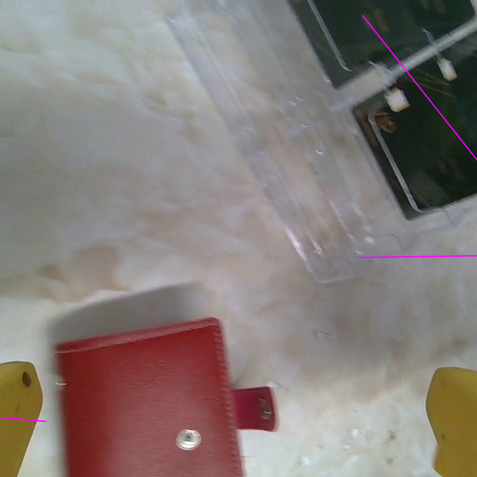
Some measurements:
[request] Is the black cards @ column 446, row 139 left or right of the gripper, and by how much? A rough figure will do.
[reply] 13 cm right
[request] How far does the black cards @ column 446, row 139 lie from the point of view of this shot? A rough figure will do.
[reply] 23 cm
